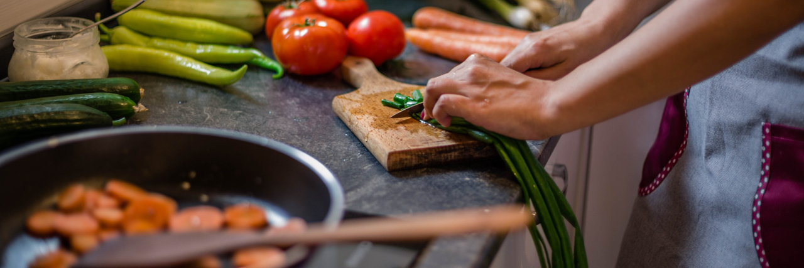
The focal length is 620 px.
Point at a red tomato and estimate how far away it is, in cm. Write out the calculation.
Pixel: (309, 44)
Edges: (271, 44), (348, 44)
Apparent size = 348 − 271 = 77 px
Physical size ≈ 8.1 cm
Depth = focal length × physical size ÷ apparent size = 620 × 8.1 ÷ 77 = 65.2 cm
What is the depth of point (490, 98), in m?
0.46
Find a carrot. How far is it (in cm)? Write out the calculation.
Pixel: (460, 23)
Edges: (413, 15), (527, 34)
Apparent size = √((527 − 413)² + (34 − 15)²) = 116 px
Physical size ≈ 15.0 cm
Depth = focal length × physical size ÷ apparent size = 620 × 15.0 ÷ 116 = 80.2 cm
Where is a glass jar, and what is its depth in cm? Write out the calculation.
Pixel: (56, 51)
Edges: (14, 51), (101, 51)
Apparent size = 101 − 14 = 87 px
Physical size ≈ 7.6 cm
Depth = focal length × physical size ÷ apparent size = 620 × 7.6 ÷ 87 = 54.2 cm
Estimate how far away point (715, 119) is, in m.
0.53
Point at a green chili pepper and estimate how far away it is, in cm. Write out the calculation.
Pixel: (195, 49)
Edges: (101, 29), (281, 66)
Apparent size = √((281 − 101)² + (66 − 29)²) = 184 px
Physical size ≈ 19.6 cm
Depth = focal length × physical size ÷ apparent size = 620 × 19.6 ÷ 184 = 66.0 cm
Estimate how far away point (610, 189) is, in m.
0.81
